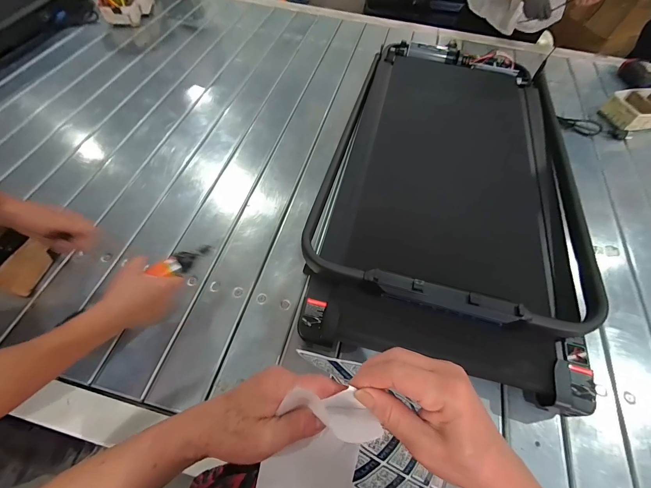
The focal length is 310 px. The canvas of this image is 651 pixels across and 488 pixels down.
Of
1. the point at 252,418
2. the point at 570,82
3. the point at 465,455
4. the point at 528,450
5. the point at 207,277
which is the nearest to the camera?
the point at 465,455

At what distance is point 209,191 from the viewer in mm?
800

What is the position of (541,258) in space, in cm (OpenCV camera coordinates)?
(44.4, 3.0, 63.9)

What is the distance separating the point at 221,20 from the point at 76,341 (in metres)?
1.423

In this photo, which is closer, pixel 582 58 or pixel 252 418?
pixel 252 418

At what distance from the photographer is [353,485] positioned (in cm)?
28.3

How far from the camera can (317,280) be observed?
586mm

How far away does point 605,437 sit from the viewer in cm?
53.2

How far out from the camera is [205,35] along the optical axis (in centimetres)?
125.6

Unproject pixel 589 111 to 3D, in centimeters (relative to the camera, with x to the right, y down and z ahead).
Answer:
(94.9, -47.8, 112.0)

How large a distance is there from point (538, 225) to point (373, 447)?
0.631 metres

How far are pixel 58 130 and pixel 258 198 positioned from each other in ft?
2.188

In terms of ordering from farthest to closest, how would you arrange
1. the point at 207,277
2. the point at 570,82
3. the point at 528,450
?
the point at 570,82
the point at 207,277
the point at 528,450

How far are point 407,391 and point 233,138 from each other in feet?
2.872

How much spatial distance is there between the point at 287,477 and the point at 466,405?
0.166 meters

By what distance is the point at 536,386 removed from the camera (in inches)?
19.90

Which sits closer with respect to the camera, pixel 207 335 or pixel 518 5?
pixel 207 335

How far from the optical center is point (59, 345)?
1.345 feet

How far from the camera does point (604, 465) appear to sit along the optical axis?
510 millimetres

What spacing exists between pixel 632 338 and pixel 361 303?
1.928 feet

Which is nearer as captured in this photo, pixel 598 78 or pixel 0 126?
pixel 0 126

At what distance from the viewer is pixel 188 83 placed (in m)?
1.069

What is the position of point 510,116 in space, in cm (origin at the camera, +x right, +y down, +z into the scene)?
(52.7, -36.5, 88.9)
